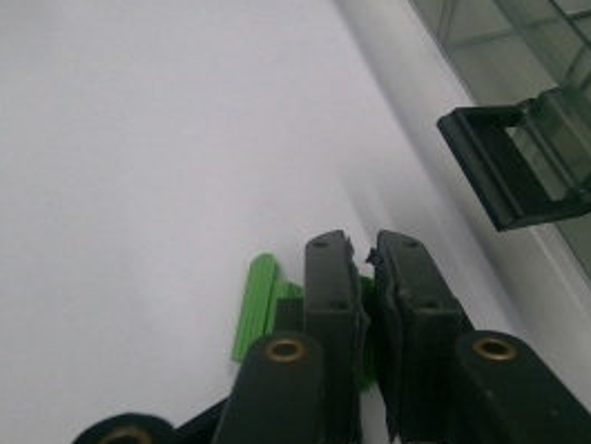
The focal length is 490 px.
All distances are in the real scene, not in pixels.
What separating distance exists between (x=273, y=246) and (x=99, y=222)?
0.045m

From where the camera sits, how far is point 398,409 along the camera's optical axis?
0.244 feet

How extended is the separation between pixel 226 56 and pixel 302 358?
114mm

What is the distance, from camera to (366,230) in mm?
121

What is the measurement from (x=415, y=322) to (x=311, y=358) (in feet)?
0.053

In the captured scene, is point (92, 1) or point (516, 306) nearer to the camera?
point (516, 306)

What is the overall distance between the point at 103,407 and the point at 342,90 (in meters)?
0.103

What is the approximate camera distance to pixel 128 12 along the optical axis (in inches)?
6.44

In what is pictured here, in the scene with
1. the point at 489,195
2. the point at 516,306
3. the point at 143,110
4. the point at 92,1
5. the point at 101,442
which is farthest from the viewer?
the point at 92,1

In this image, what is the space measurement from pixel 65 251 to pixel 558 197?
0.113 m

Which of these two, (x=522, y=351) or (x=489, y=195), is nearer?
(x=522, y=351)

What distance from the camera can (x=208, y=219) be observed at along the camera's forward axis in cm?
12.5

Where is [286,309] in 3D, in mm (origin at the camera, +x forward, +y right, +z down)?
(79, -1, 14)

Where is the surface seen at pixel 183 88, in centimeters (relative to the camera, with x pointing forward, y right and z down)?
(14.7, -3.3, -3.9)

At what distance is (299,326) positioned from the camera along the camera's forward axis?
7.5 cm

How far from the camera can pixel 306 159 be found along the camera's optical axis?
0.132 m

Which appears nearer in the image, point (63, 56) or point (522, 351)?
point (522, 351)

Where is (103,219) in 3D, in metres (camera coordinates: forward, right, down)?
(0.126, -0.049, 0.000)

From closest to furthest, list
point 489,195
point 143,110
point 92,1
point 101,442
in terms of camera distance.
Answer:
1. point 101,442
2. point 489,195
3. point 143,110
4. point 92,1

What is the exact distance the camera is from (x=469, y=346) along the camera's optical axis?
6.4cm

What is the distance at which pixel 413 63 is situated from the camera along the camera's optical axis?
0.148 meters

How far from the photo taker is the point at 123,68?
0.151 meters

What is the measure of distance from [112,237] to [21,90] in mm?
61
